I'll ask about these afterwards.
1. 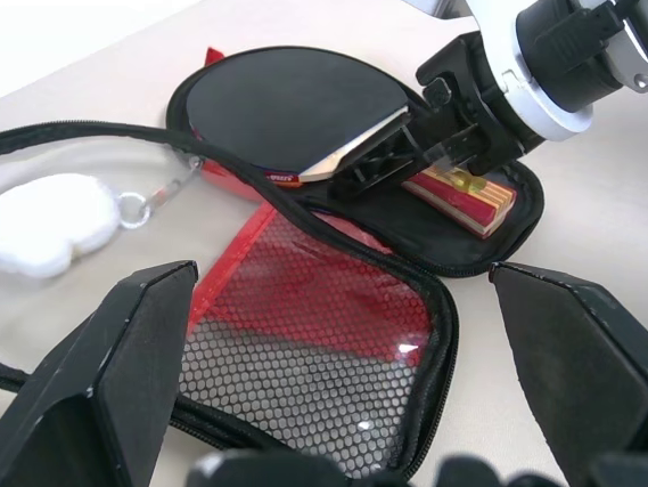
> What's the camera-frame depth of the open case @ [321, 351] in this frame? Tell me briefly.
It's roughly 21.0 cm from the lens.
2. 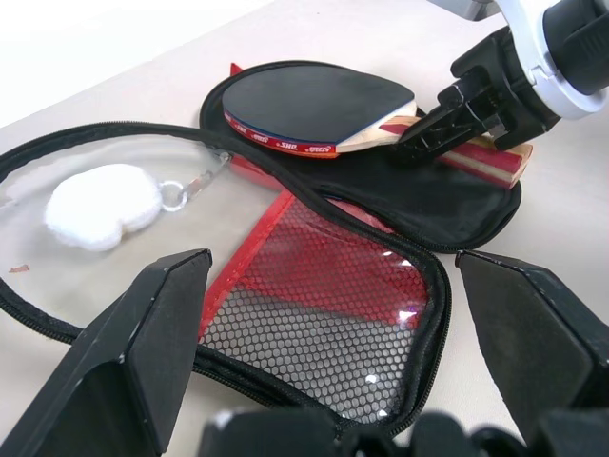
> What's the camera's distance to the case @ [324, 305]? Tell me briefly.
It's about 19.7 cm away.
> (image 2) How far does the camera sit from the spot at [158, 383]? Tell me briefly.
Depth: 6.7 cm.
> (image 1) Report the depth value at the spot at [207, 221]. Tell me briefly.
The depth is 26.9 cm.
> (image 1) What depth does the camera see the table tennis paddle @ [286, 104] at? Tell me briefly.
33.4 cm.
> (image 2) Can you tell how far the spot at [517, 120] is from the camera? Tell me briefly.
It's roughly 21.5 cm from the lens.
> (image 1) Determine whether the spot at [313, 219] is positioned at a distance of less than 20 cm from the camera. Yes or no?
No.
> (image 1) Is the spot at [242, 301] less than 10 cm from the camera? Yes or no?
No.
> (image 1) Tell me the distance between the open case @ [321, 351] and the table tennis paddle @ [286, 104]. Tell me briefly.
roughly 20.0 cm
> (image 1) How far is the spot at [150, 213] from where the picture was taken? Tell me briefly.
That's 26.5 cm.
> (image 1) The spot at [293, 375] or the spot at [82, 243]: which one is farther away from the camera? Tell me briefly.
The spot at [82, 243] lies farther out.
